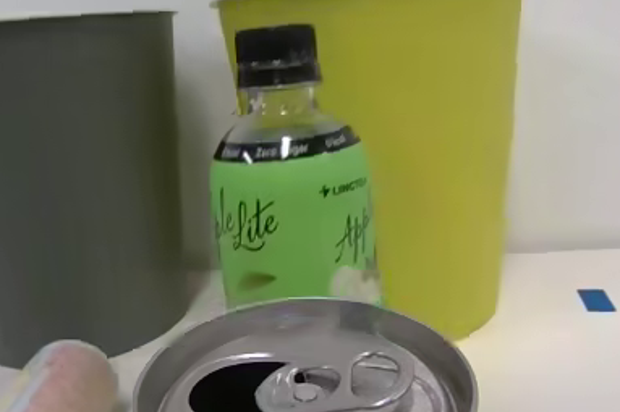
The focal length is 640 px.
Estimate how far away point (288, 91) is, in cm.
22.7
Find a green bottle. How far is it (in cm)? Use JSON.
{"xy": [288, 194], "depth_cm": 21.9}
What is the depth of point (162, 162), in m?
0.441
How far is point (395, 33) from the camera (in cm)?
33.2
